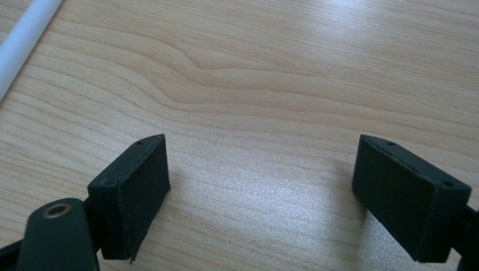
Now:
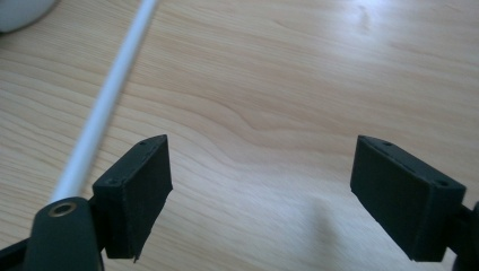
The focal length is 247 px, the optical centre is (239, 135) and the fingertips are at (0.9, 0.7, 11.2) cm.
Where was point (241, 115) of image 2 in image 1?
[187, 54]
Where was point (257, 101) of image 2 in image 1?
[207, 40]
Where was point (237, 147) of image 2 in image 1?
[180, 86]
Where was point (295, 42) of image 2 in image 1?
out of view
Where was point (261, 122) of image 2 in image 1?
[210, 62]
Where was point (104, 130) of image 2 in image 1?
[19, 69]
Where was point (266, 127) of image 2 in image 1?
[215, 66]
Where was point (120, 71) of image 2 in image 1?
[45, 6]
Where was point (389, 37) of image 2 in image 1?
out of view
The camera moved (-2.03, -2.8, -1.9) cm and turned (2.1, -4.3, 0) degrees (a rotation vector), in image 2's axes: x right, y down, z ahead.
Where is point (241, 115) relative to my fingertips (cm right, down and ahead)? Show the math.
Same point in image 1: (187, 54)
Lens distortion: small
Without the rotation = (187, 54) rotated by (-2.1, 4.3, 0) degrees = (207, 65)
Shift in y = 65 − 115 = -50 px
Pixels from centre = 65 − 135 = -70 px
Depth = (focal length × move down − pixels from centre × move ahead) / shift = (247 × (-2.8) − (-70) × (-1.9)) / (-50) = (-691.6 − 133) / (-50) = -824.6 / (-50) = 16.5 cm
Right of the camera = (x − centre x) × depth / focal length = (241 − 239) × 16.5 / 247 = 0.1 cm
Down from the camera = (y − centre y) × depth / focal length = (115 − 135) × 16.5 / 247 = -1.3 cm
Offset = (right, down, depth) − fingertips = (0.1, -1.3, 16.5) − (0.9, 0.7, 11.2) = (-0.8, -2.0, 5.3) cm
If I closed now, would that point be between the fingertips? no
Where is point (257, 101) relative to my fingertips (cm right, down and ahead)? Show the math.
Same point in image 1: (207, 40)
Lens distortion: small
Without the rotation = (207, 40) rotated by (-2.1, 4.3, 0) degrees = (226, 51)
Shift in y = 51 − 101 = -50 px
Pixels from centre = 51 − 135 = -84 px
Depth = (focal length × move down − pixels from centre × move ahead) / shift = (247 × (-2.8) − (-84) × (-1.9)) / (-50) = (-691.6 − 159.6) / (-50) = -851.2 / (-50) = 17.0 cm
Right of the camera = (x − centre x) × depth / focal length = (257 − 239) × 17.0 / 247 = 1.2 cm
Down from the camera = (y − centre y) × depth / focal length = (101 − 135) × 17.0 / 247 = -2.3 cm
Offset = (right, down, depth) − fingertips = (1.2, -2.3, 17.0) − (0.9, 0.7, 11.2) = (0.3, -3.0, 5.8) cm
If I closed now, would that point be between the fingertips? no
